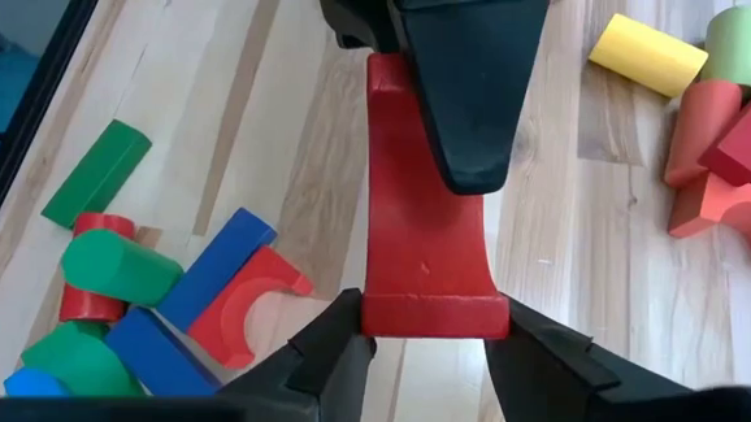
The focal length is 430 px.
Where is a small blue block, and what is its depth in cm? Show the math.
Position in the image: (246, 233)
Edges: (170, 320), (260, 219)
Size in the image = √((260 - 170)² + (320 - 219)²) = 135 px
Physical size ≈ 7.4 cm
Depth = focal length × physical size / size in the image = 430 × 7.4 / 135 = 23.6 cm
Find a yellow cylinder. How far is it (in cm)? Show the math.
Position in the image: (636, 51)
Edges: (601, 34), (694, 78)
Size in the image = √((694 - 601)² + (78 - 34)²) = 103 px
Physical size ≈ 6.0 cm
Depth = focal length × physical size / size in the image = 430 × 6.0 / 103 = 25.0 cm
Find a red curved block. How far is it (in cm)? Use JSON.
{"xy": [430, 297], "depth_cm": 8.6}
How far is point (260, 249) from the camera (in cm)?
22.6
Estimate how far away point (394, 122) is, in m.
0.098
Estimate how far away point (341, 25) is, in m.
0.140
